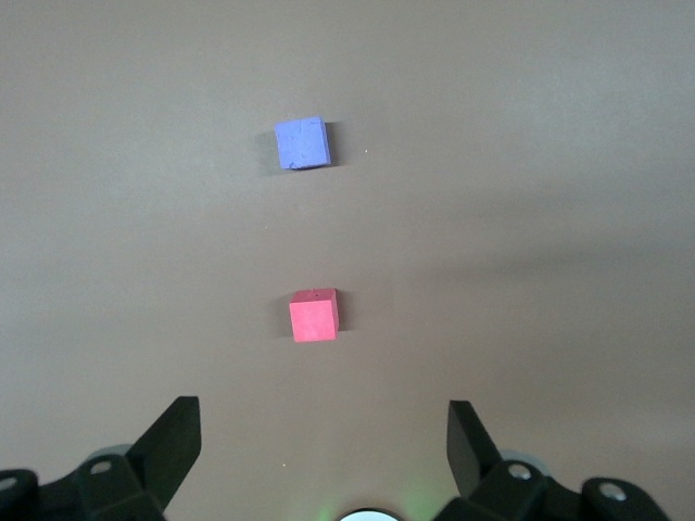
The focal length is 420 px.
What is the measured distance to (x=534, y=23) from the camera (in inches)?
21.74

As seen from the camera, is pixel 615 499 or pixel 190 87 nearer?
pixel 615 499

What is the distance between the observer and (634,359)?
644 mm

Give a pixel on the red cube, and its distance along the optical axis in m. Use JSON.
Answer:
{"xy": [313, 317], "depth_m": 0.592}

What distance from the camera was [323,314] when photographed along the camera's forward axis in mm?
590

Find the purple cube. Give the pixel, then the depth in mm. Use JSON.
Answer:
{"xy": [302, 142], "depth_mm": 543}

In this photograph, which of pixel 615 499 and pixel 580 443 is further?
pixel 580 443

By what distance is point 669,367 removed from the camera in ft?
2.112

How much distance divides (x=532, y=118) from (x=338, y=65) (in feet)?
0.911

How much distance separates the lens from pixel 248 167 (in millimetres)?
609

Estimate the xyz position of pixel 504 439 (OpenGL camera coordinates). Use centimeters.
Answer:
(25.0, -28.4, -68.2)

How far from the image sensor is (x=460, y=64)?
56.7cm

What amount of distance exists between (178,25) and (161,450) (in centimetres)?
62.0

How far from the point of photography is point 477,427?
0.428ft

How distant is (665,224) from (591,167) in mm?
138

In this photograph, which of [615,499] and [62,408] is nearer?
[615,499]

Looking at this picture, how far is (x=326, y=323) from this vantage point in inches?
23.37

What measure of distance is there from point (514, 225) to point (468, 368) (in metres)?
0.232

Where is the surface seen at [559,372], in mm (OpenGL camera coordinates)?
(326, -168, -653)
